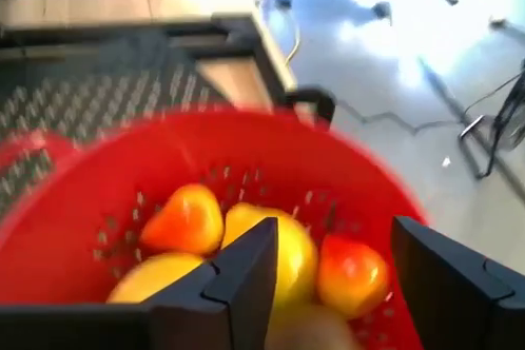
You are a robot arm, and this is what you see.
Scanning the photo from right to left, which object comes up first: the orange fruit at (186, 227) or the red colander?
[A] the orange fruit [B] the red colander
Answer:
A
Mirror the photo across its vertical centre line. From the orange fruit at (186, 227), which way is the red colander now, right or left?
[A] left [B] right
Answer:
B
